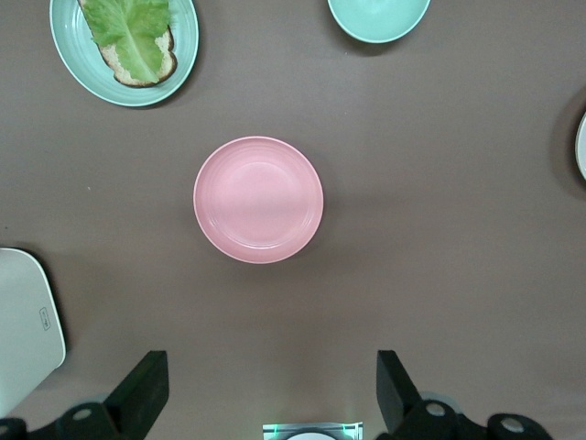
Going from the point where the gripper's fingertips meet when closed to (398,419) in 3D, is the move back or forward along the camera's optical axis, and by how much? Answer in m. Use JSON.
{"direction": "back", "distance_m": 0.049}

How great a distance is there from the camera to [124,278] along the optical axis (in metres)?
0.599

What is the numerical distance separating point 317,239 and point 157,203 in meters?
0.263

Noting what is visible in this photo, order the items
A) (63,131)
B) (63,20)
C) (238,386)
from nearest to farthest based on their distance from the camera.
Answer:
(63,20) < (63,131) < (238,386)

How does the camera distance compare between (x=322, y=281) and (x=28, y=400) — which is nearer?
(x=322, y=281)

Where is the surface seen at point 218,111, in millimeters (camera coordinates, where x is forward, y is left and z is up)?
(529, 116, 168)

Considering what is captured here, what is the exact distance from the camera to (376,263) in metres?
0.591

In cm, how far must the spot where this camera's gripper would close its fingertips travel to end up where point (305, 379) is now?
53.6

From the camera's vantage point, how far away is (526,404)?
665mm

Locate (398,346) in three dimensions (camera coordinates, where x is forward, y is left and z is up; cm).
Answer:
(63.3, -18.4, -22.0)

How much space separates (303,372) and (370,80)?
1.667ft

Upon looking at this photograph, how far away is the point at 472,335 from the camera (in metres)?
0.626

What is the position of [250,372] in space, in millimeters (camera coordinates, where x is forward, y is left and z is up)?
(648, 83, -272)

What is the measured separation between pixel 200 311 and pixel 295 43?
0.455m

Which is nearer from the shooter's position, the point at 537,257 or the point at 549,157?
the point at 549,157

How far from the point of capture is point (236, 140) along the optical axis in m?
0.518

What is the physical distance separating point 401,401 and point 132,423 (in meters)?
0.090

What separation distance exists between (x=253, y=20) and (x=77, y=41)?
24.7cm

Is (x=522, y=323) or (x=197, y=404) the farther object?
(x=197, y=404)

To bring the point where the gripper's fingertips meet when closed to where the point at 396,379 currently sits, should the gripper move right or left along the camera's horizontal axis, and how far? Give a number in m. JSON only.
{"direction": "right", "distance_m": 0.046}

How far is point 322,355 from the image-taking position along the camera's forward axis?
0.637 meters

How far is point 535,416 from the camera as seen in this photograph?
0.673 metres

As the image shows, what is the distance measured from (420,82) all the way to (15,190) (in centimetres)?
64.9

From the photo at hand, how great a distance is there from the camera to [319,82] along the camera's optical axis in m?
0.518

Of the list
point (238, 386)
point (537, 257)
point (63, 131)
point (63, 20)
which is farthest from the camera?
point (238, 386)

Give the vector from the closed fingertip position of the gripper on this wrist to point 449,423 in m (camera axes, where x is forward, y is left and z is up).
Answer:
(-0.066, -0.053, 0.007)

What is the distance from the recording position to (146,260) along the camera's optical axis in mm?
591
